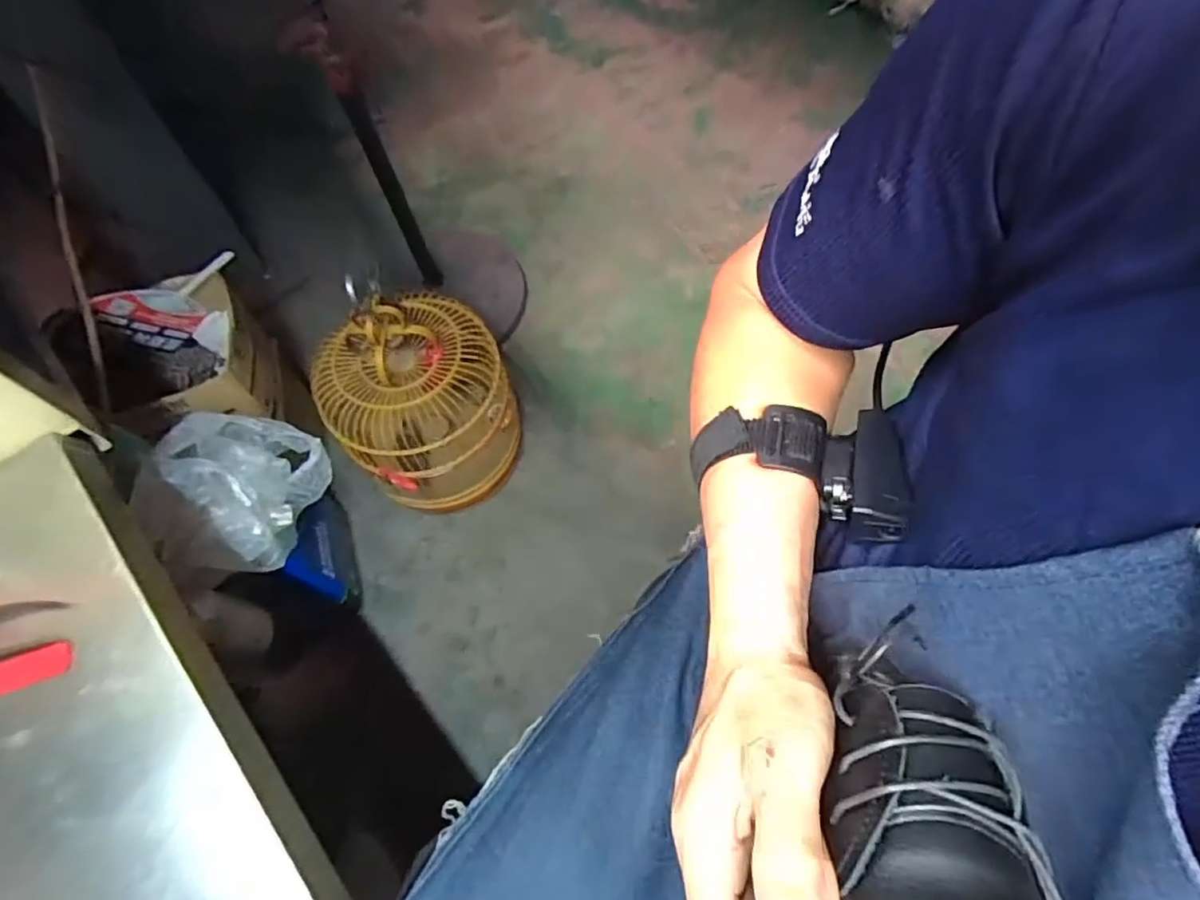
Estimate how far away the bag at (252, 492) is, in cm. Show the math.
Edge pixels: (150, 458), (330, 458)
Real size ≈ 24.3 cm
Size in the image = 330 - 150 = 180 px
Focal length ≈ 610 px
Distance from the camera = focal length · real size / size in the image = 610 · 24.3 / 180 = 82.3 cm
